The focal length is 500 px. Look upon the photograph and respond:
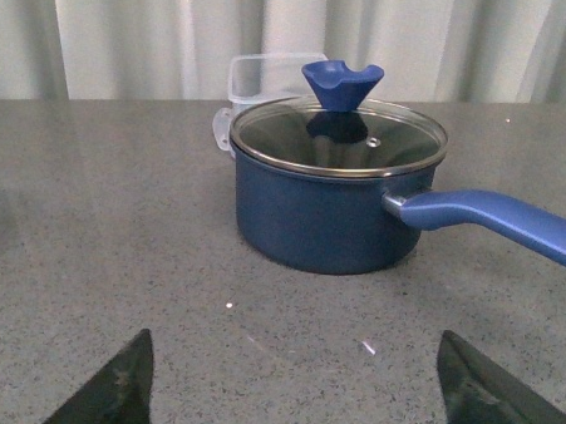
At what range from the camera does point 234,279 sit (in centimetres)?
37.6

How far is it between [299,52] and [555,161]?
374 mm

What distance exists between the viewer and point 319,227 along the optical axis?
362 millimetres

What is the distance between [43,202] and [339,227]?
29.7 centimetres

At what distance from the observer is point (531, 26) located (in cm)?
76.1

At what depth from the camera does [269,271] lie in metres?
0.39

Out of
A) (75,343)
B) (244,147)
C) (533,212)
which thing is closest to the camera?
(533,212)

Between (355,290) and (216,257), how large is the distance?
113 mm

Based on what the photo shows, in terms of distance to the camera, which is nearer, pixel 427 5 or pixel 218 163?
pixel 218 163

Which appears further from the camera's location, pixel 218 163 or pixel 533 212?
pixel 218 163

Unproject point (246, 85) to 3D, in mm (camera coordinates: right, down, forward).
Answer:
(-56, -192, 767)

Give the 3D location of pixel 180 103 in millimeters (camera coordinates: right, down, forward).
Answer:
(-157, -165, 759)

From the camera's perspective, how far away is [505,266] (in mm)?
408

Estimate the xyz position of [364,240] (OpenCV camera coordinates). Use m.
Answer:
(0.059, 0.021, 0.369)

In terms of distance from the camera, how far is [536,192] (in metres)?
0.53

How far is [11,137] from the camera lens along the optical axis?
624mm

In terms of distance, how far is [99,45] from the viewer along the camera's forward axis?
2.427 ft

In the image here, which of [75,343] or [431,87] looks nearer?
[75,343]

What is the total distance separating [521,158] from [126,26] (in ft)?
1.88

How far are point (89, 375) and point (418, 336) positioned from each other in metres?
0.21

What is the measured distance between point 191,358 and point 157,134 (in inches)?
16.03

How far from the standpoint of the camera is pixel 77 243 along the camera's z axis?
1.345 feet

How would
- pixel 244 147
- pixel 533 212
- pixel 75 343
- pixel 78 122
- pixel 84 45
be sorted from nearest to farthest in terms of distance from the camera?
pixel 533 212 < pixel 75 343 < pixel 244 147 < pixel 78 122 < pixel 84 45
